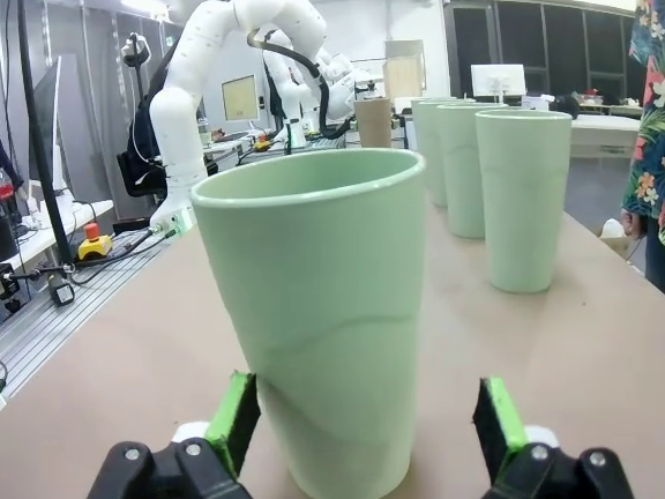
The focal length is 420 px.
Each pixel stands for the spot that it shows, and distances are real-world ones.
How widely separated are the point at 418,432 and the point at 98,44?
213.54 inches

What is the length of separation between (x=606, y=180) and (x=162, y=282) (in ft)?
13.43

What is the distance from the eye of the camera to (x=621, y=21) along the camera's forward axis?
14.600 feet

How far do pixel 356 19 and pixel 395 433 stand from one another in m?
6.06

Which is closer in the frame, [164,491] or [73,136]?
[164,491]

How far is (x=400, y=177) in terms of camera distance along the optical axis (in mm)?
121

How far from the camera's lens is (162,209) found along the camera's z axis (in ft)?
3.42

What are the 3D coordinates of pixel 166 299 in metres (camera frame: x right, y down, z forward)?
(-0.186, 0.056, 0.437)

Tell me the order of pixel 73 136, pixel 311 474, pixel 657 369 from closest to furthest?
pixel 311 474 < pixel 657 369 < pixel 73 136

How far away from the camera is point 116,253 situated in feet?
3.33

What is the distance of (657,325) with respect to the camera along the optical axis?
0.27 m

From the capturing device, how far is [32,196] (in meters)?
1.13

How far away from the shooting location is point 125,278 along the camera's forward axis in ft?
2.90

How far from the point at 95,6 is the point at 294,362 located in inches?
218.56

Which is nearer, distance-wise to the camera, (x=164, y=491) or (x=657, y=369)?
(x=164, y=491)

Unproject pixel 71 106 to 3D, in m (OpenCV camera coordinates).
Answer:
(-2.836, -1.556, 3.681)

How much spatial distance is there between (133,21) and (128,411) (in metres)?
6.03

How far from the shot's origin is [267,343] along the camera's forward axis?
0.14 meters

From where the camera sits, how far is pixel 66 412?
0.27m

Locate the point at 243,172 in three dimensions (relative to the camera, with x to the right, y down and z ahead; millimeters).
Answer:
(-40, -34, 178)

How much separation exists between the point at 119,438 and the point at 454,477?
220mm

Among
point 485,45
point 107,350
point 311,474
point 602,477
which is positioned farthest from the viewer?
point 485,45

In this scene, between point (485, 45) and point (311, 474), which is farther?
point (485, 45)
